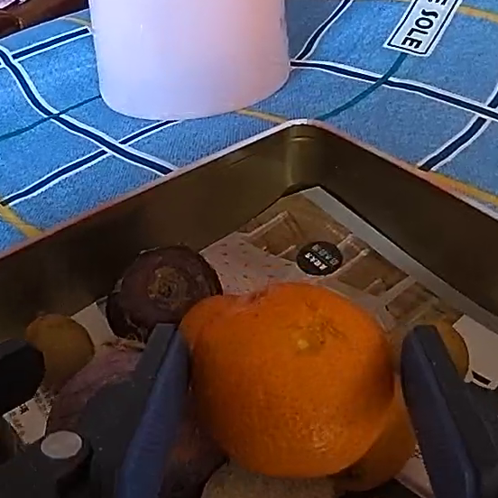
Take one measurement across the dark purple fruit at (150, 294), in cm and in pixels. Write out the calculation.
Physical size: about 4.1 cm
Opposite edges: (109, 324), (203, 258)
Apparent size = sqrt((203 - 109)^2 + (324 - 258)^2) = 115 px
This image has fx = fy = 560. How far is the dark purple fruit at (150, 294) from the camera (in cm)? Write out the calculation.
Distance = focal length * physical size / apparent size = 560 * 4.1 / 115 = 20.0 cm
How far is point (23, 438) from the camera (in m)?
0.160
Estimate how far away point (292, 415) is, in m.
0.105
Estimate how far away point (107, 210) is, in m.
0.191
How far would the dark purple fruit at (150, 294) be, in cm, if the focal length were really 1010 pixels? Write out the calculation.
Distance = focal length * physical size / apparent size = 1010 * 4.1 / 115 = 36.0 cm
